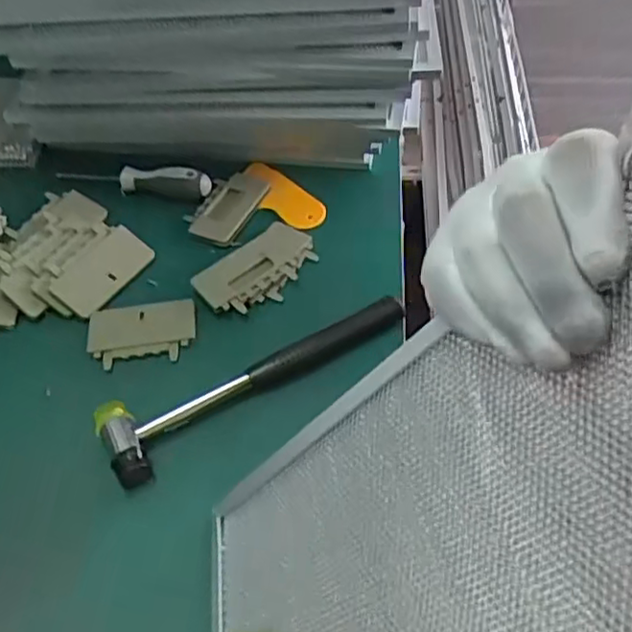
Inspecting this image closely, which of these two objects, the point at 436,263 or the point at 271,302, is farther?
the point at 271,302

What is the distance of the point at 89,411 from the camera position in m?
0.509

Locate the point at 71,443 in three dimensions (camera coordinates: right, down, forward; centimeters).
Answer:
(-18.1, 9.5, 49.8)

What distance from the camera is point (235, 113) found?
22.58 inches

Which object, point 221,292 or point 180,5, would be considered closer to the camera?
point 180,5

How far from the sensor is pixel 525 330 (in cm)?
23.1

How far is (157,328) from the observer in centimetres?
53.9

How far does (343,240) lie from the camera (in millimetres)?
776

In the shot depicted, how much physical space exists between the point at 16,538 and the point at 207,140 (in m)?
0.370

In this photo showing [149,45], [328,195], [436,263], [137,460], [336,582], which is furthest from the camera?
[328,195]

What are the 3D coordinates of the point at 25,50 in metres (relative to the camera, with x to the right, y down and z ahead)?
(-0.229, -0.210, 0.529)

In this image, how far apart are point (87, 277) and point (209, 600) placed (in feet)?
0.933

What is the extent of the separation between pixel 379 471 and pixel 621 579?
127mm

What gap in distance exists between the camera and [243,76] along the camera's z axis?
54.3 centimetres

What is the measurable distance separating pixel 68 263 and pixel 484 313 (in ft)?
1.382

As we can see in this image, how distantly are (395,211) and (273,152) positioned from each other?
167 mm

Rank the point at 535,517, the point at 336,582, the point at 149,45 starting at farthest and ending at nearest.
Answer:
the point at 149,45 > the point at 336,582 > the point at 535,517

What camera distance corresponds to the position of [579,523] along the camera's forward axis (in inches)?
9.02

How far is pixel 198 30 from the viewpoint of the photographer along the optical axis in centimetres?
50.1

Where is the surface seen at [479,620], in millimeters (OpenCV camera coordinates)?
(63, 119, 257)

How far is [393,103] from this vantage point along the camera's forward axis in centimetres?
57.3

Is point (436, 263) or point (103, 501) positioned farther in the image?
point (103, 501)

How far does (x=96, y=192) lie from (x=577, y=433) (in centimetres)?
52.5
